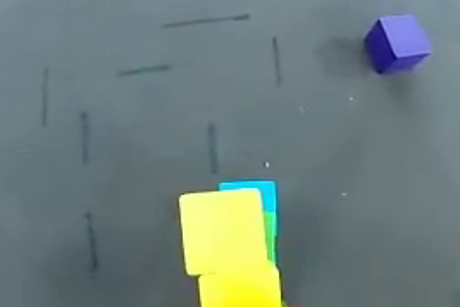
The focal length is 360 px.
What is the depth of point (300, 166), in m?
0.226
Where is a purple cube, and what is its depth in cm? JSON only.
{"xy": [398, 43], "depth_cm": 20.2}
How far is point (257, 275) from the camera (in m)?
0.133
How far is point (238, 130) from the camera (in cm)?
22.4
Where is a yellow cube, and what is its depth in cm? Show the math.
Location: (223, 221)
Endpoints: (183, 235), (263, 225)
Apparent span = √((263 - 183)² + (235 - 225)²) = 81 px
Physical span ≈ 3.0 cm
Depth = focal length · physical span / apparent span = 360 · 3.0 / 81 = 13.3 cm
